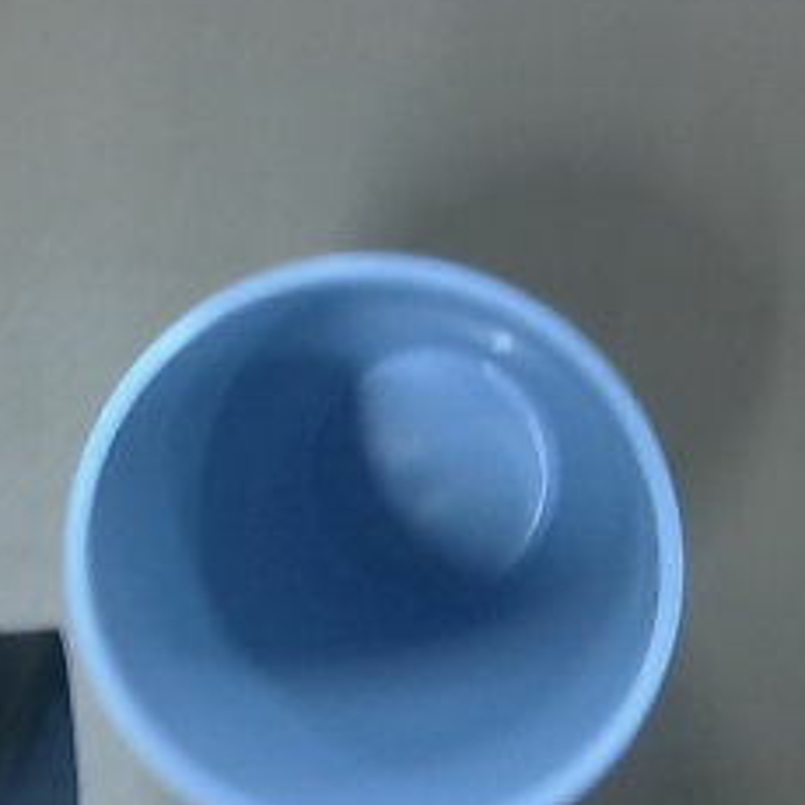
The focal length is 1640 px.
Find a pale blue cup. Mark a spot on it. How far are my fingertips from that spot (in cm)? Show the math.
Where the fingertips would meet: pixel (559, 674), depth ≈ 15.9 cm
Pale blue cup: pixel (379, 547), depth ≈ 31.1 cm
Ahead = object depth - fingertip depth = 31.1 - 15.9 = 15.2 cm
Right of the fingertips ≈ -2.3 cm
Down from the fingertips ≈ 1.3 cm
Total distance = √(ahead² + right² + down²) = √(15.2² + (-2.3)² + 1.3²) = 15.4 cm
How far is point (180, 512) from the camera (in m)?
0.25
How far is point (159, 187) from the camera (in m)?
0.32
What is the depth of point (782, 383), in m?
0.31
